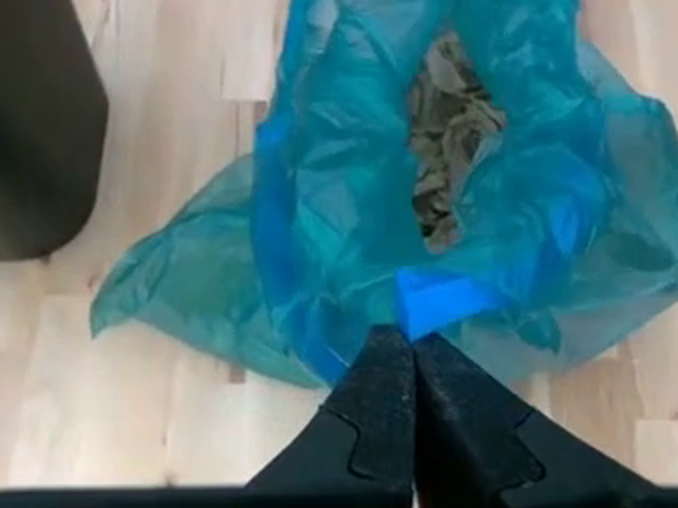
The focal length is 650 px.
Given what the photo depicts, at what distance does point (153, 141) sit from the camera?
44.7 centimetres

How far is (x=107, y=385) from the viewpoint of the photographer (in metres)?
0.388

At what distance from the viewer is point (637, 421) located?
1.215ft

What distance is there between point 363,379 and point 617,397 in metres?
0.339

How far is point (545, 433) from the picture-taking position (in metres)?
0.069

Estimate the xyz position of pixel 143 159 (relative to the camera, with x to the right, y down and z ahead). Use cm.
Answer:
(-13.3, -6.4, 44.2)

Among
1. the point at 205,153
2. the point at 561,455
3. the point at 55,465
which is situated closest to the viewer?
the point at 561,455

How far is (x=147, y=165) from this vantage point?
0.440m

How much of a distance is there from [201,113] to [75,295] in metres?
0.149

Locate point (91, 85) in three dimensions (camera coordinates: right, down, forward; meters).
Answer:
(-0.159, -0.108, 0.417)

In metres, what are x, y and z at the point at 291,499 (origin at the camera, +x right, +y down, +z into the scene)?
(-0.003, 0.013, 0.036)

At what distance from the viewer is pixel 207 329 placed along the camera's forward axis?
379 mm

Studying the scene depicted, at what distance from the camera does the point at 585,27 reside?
469 mm

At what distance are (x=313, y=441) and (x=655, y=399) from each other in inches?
14.41

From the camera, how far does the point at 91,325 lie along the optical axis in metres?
0.397

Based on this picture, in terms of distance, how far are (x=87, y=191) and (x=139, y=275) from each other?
0.243 feet

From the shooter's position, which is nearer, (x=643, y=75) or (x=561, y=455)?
(x=561, y=455)

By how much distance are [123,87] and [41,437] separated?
241 mm

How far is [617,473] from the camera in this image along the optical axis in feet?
0.203

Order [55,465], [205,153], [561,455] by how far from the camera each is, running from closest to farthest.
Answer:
1. [561,455]
2. [55,465]
3. [205,153]

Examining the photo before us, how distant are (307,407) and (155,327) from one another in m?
0.104

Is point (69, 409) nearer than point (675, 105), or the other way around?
point (69, 409)
